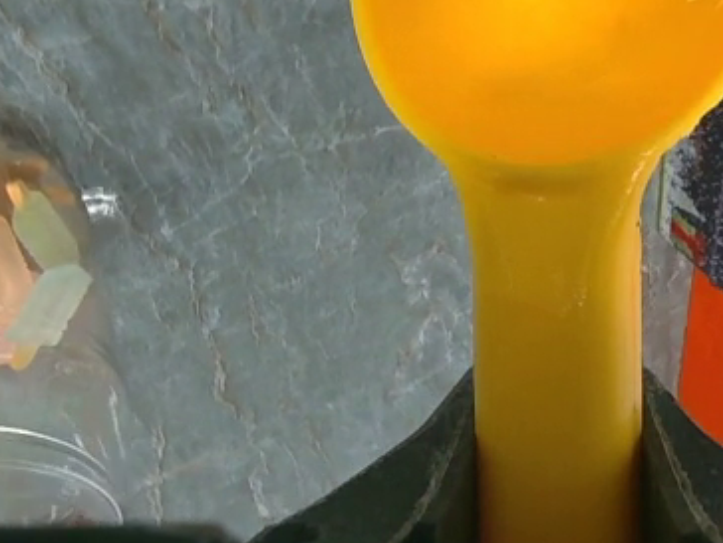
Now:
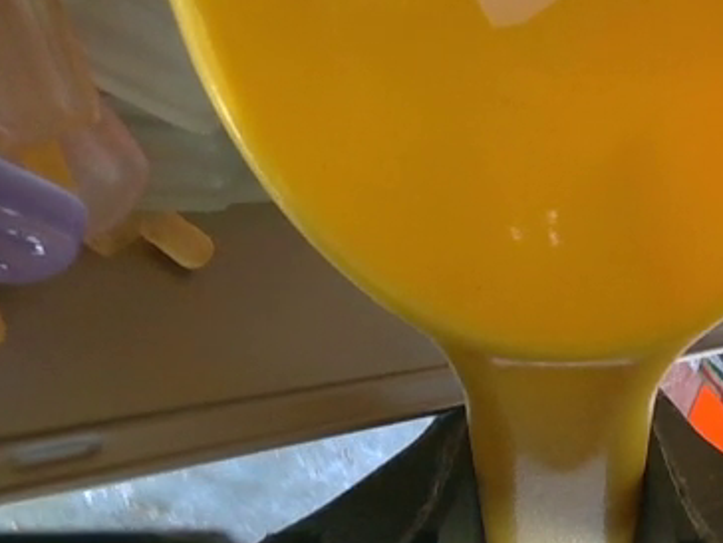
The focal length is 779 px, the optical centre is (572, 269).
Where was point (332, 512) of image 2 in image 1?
on the gripper
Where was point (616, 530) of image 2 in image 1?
moved
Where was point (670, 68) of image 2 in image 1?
out of view
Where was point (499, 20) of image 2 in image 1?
out of view
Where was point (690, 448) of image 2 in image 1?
on the gripper
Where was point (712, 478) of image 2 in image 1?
on the gripper
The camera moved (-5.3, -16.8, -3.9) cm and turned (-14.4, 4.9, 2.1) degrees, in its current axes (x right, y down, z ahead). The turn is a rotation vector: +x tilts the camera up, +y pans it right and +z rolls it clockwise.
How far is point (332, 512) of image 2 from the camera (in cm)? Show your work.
Match in image 1: it moves with the camera, so can't triangulate
Estimated depth: about 8.1 cm
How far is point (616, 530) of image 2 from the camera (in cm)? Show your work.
Match in image 1: it moved, so can't triangulate
Estimated depth: about 10.8 cm
